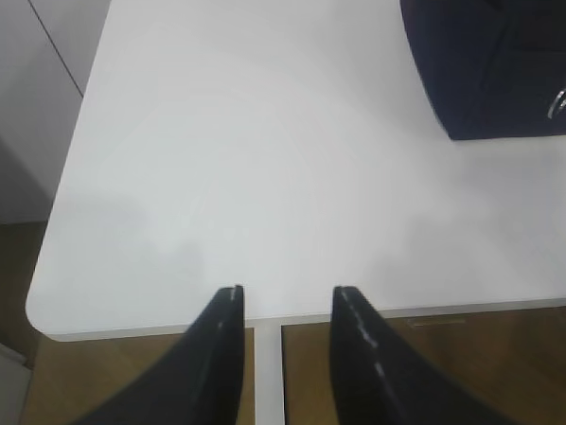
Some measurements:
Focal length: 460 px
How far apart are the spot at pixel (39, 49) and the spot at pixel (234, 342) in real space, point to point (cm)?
approx. 92 centimeters
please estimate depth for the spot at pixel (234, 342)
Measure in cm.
approx. 10 centimeters
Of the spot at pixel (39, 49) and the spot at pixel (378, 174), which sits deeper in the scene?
the spot at pixel (39, 49)
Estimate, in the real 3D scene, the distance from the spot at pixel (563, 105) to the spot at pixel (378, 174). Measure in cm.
approx. 16 centimeters
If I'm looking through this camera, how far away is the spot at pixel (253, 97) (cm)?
approx. 47 centimeters
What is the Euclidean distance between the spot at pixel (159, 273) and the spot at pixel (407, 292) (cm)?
approx. 19 centimeters
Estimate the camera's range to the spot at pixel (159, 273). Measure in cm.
approx. 37 centimeters
